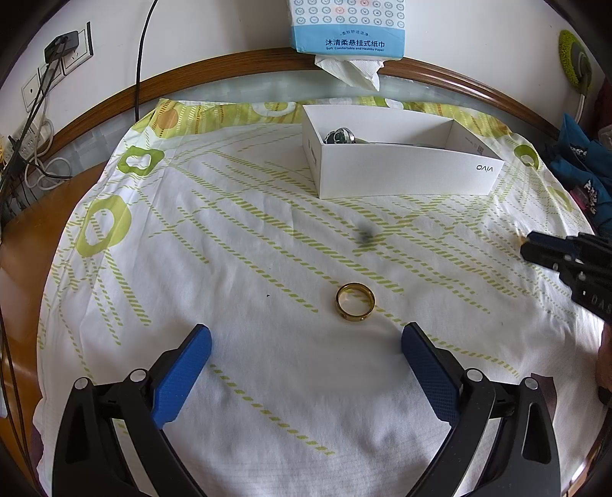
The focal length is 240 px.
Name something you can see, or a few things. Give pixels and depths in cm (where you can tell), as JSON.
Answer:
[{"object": "white box", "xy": [402, 176], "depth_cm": 16.1}, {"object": "cream ring", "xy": [339, 307]}, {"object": "cloth", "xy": [229, 267], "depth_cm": 13.6}, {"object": "blue tissue pack", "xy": [346, 27]}]

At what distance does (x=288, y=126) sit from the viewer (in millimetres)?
254

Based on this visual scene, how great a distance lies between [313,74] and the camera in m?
0.279

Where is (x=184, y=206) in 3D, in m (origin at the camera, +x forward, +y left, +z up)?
(0.168, 0.099, 0.043)

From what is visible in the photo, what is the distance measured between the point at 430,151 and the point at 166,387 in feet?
0.669

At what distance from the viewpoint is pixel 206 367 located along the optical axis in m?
0.098

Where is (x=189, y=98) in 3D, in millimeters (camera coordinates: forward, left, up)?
(268, 183, 251)

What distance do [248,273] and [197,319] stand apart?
0.040m

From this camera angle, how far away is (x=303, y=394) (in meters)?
0.093

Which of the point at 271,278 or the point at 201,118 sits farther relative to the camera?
the point at 201,118

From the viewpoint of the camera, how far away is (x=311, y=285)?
5.11 inches

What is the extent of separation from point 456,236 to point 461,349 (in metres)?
0.086

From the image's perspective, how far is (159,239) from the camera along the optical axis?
5.89 inches

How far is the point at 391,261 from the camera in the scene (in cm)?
13.9

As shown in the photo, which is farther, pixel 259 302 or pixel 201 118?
pixel 201 118

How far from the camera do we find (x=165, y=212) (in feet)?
0.540

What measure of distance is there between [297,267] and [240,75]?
0.305 meters
